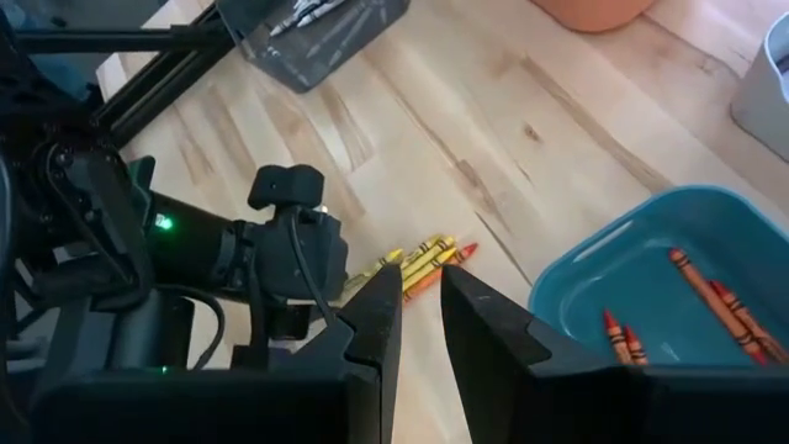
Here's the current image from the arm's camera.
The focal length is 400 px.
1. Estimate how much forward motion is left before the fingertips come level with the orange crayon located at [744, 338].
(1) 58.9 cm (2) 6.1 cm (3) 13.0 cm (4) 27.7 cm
(3) 13.0 cm
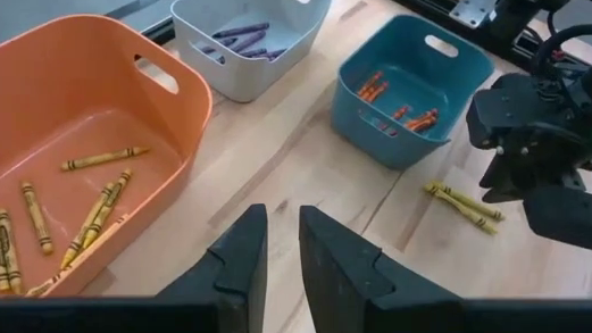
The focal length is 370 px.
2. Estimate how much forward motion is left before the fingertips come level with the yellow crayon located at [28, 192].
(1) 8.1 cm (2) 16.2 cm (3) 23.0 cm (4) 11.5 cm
(3) 23.0 cm
